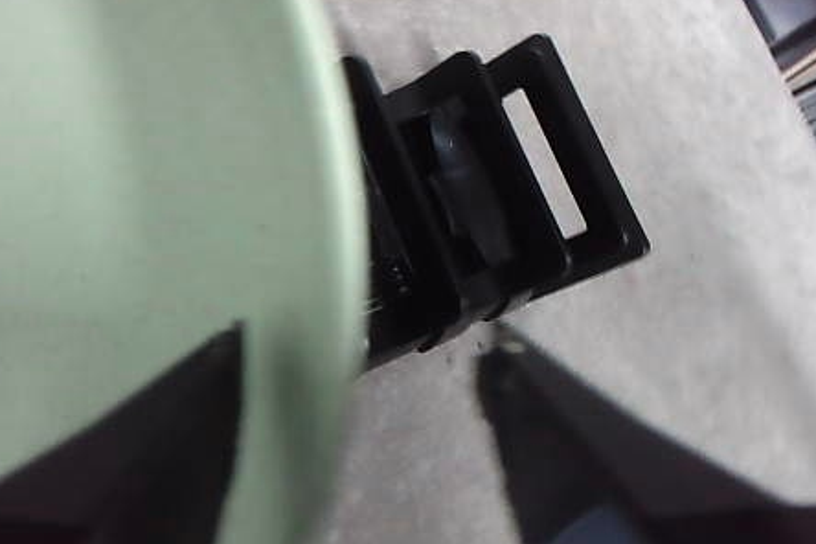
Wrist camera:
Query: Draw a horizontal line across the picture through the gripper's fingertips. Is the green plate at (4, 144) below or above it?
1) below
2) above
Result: 2
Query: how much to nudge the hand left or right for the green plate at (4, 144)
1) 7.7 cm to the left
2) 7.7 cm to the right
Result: 1
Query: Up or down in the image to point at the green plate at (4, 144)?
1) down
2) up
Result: 2
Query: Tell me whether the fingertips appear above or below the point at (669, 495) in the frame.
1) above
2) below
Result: 1
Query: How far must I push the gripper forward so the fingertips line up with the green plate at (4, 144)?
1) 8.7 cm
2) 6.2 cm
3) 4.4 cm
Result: 2
